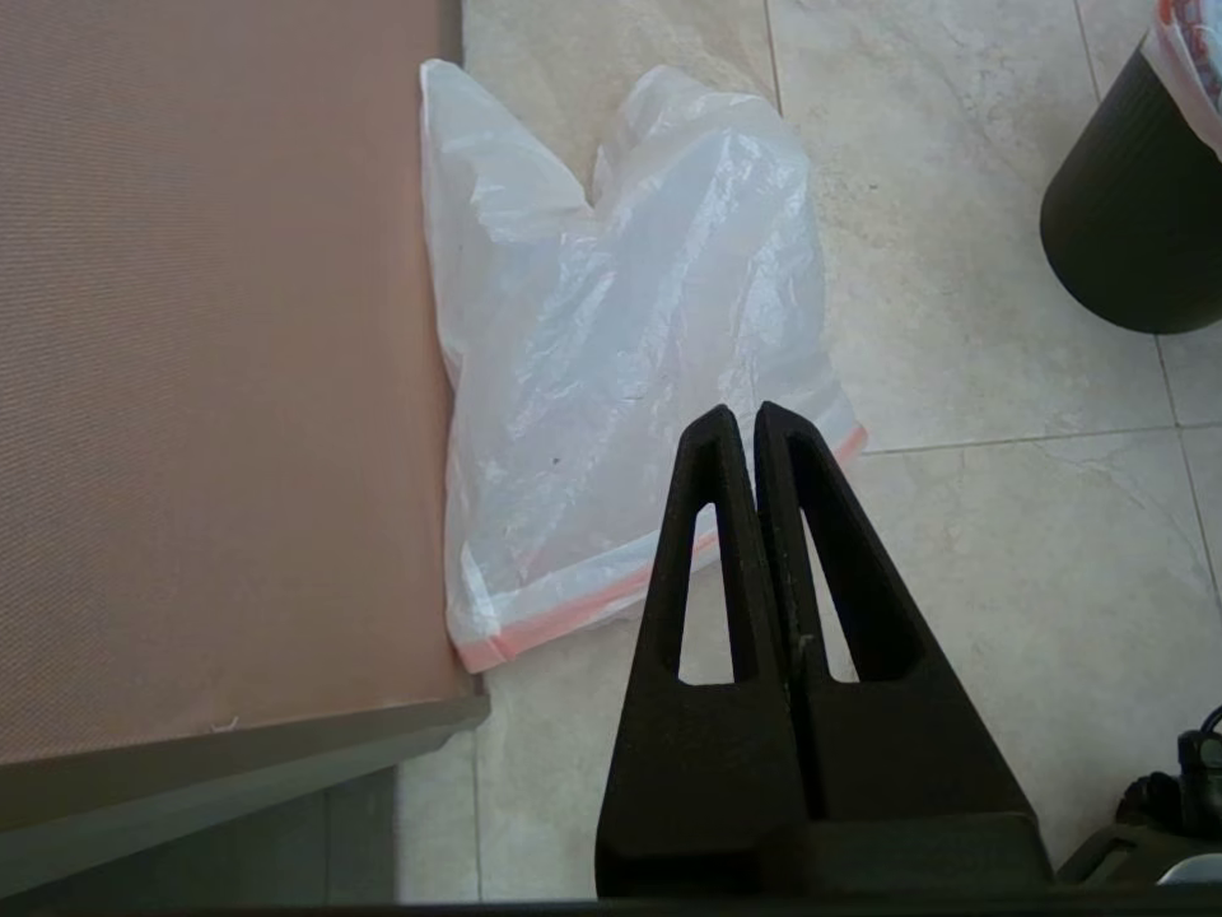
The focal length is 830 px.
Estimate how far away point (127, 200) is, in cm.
27.7
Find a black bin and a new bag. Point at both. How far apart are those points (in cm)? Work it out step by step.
Black bin: at (1148, 241), depth ≈ 62.6 cm
New bag: at (614, 383), depth ≈ 58.2 cm
Difference in the image plane ≈ 41.8 cm
Depth difference = 62.6 − 58.2 = 4.4 cm
Straight-line distance = √(difference in the image plane² + depth difference²) = √(41.8² + 4.4²) = 42.0 cm
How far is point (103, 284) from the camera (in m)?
0.263
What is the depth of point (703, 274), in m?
0.589
